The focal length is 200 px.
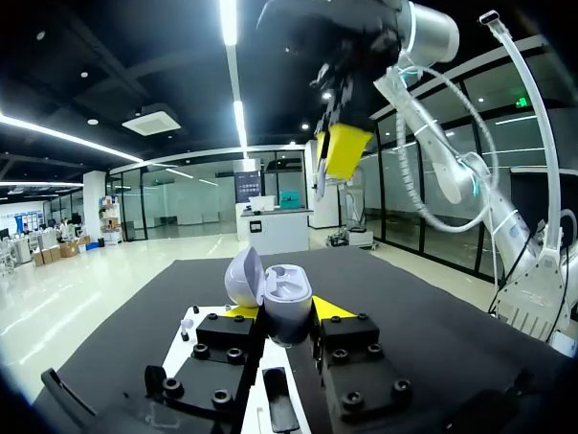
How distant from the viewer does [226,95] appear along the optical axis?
266.3cm

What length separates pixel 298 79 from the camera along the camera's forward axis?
241.8 centimetres

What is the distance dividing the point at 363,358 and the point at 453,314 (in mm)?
294

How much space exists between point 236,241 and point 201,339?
12.949 ft

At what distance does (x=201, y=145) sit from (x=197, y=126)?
0.884m

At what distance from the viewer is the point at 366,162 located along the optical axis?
11.647ft

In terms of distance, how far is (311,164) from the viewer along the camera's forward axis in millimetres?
4495

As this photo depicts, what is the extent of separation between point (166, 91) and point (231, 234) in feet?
11.171

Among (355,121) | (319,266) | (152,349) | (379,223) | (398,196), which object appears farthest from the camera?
(379,223)

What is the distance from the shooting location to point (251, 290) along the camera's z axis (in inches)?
3.91

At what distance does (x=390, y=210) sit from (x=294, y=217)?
1671 millimetres

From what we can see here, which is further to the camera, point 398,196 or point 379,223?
point 379,223

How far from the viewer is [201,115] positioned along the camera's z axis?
3127 millimetres

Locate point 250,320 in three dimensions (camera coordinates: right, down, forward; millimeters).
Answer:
(-19, 49, 86)

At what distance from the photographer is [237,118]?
2985mm

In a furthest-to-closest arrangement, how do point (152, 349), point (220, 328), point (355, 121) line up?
point (152, 349)
point (355, 121)
point (220, 328)

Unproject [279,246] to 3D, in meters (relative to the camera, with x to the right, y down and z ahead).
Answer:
(-0.113, 0.366, 2.477)

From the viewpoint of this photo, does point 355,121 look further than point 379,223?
No

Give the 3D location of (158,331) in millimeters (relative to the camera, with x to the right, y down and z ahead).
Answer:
(-214, 183, 238)

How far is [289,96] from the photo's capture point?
2.874m

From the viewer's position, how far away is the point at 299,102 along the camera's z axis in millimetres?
3101

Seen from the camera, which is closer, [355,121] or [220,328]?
[220,328]

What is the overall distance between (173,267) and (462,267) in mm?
2504
